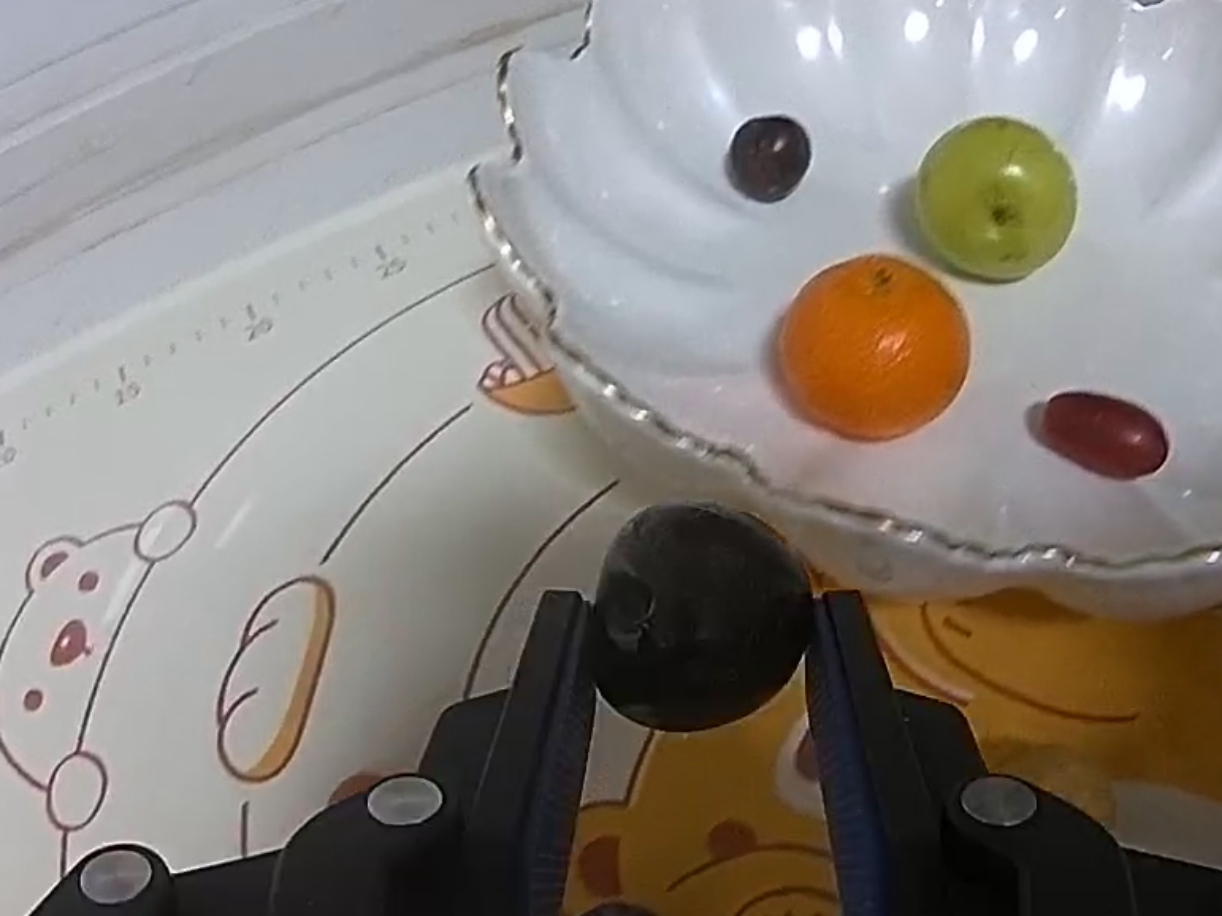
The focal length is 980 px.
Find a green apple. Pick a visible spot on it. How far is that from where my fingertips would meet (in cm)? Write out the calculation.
Where the fingertips would meet: at (697, 625), depth ~ 13.1 cm
Green apple: at (996, 200), depth ~ 26.3 cm
Forward = object depth - fingertip depth = 26.3 - 13.1 = 13.2 cm
Right of the fingertips ~ 8.4 cm
Down from the fingertips ~ -8.3 cm
Straight-line distance = sqrt(forward**2 + right**2 + down**2) = sqrt(13.2**2 + 8.4**2 + (-8.3)**2) = 17.7 cm
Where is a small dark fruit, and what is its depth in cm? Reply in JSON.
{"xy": [767, 156], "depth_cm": 30.7}
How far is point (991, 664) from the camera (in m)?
0.210
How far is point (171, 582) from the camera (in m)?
0.226
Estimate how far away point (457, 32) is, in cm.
41.8
